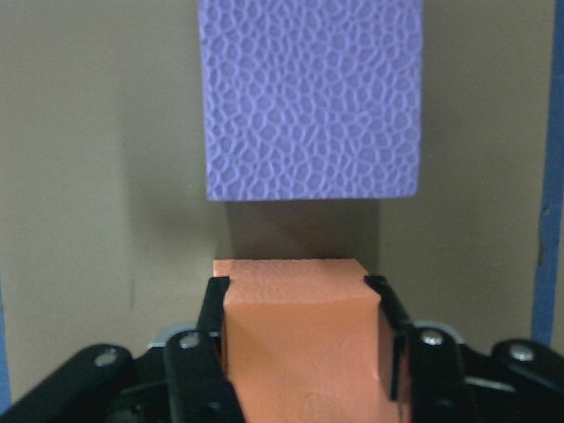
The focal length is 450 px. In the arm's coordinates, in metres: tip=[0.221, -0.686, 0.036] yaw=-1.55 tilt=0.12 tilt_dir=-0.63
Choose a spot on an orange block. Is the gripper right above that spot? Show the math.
Orange block: pixel (302, 317)
Going straight down, the gripper lands at: (298, 300)
Offset right in the image ≈ -0.001 m
Offset up in the image ≈ 0.003 m
Image right, in the arm's axes = (cos(yaw), sin(yaw)) = (cos(-1.55), sin(-1.55)) = (0.021, -1.000)
Image up, in the arm's axes = (-sin(yaw), cos(yaw)) = (1.000, 0.021)
Move = offset right × image right + offset up × image up = -0.001 × (0.021, -1.000) + 0.003 × (1.000, 0.021) = (0.003, 0.001) m
New position = tip + move = (0.221, -0.686) + (0.003, 0.001) = (0.224, -0.685) m
Length of the move = √(0.003² + 0.001²) = 0.003 m
Lined up (within 0.02 m)? 0.003 < 0.02, so yes
